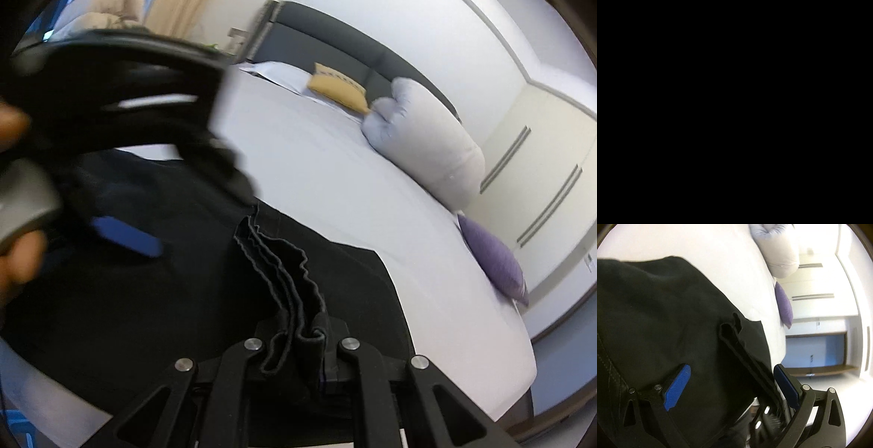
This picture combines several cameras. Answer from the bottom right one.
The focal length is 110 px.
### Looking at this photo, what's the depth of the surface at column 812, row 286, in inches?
Roughly 74.2 inches from the viewpoint.

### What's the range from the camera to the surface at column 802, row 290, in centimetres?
Looks like 205.8 centimetres.

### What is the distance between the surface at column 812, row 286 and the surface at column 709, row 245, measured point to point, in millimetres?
Approximately 2793 millimetres.

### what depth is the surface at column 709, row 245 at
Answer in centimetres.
Estimated at 20.2 centimetres.

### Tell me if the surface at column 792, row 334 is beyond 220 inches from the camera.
No.

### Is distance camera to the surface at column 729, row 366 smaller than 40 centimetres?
Yes.

